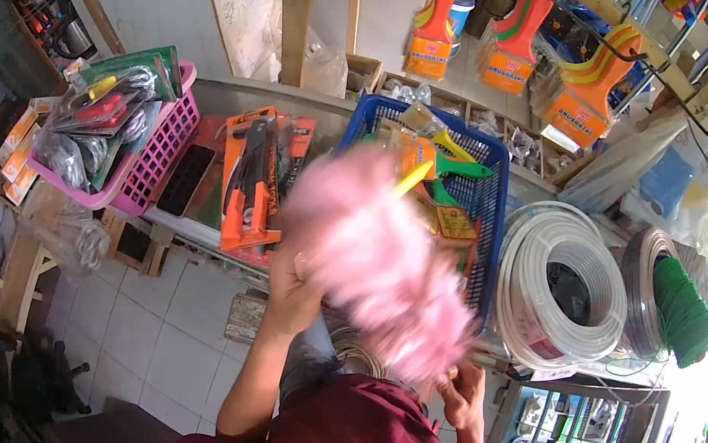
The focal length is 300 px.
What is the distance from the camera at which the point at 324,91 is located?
29.55 inches

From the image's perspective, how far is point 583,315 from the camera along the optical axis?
363 mm

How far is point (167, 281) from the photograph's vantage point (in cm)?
138.6

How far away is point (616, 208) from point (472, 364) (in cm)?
55.8

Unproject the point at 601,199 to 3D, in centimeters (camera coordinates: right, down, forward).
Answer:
(49.1, -5.6, 43.8)

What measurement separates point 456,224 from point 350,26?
5.688 ft

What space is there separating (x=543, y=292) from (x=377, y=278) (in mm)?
276

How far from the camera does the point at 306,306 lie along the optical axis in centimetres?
23.8

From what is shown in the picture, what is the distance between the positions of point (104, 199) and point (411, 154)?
47.6cm

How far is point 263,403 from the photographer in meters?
0.286

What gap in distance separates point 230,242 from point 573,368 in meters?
0.670

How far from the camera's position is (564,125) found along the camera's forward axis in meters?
0.341

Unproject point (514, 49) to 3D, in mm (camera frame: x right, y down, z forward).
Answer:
(201, -220, 288)

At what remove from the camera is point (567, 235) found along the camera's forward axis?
1.260 ft

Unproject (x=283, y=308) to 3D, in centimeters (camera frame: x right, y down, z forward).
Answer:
(-6.1, 7.5, 24.5)

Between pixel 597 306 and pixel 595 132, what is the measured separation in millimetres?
277

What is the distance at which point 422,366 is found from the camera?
0.814ft

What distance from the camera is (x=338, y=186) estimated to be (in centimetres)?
19.3
